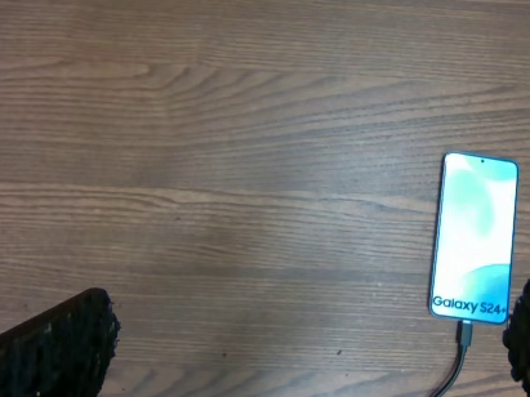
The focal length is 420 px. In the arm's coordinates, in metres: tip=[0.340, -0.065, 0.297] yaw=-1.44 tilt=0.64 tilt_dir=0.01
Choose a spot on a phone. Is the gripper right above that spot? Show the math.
Phone: at (471, 273)
Spot straight below the gripper: (289, 257)
Offset right in the image ~ 0.171 m
Offset up in the image ~ -0.013 m
Image right, in the arm's axes = (cos(yaw), sin(yaw)) = (cos(-1.44), sin(-1.44)) = (0.130, -0.991)
Image up, in the arm's axes = (-sin(yaw), cos(yaw)) = (0.991, 0.130)
Move = offset right * image right + offset up * image up = 0.171 * (0.130, -0.991) + (-0.013) * (0.991, 0.130) = (0.009, -0.171) m
New position = tip + move = (0.340, -0.065) + (0.009, -0.171) = (0.349, -0.236) m
Length of the move = sqrt(0.009**2 + (-0.171)**2) = 0.171 m
Lined up (within 0.02 m)? 0.171 >= 0.02, so no
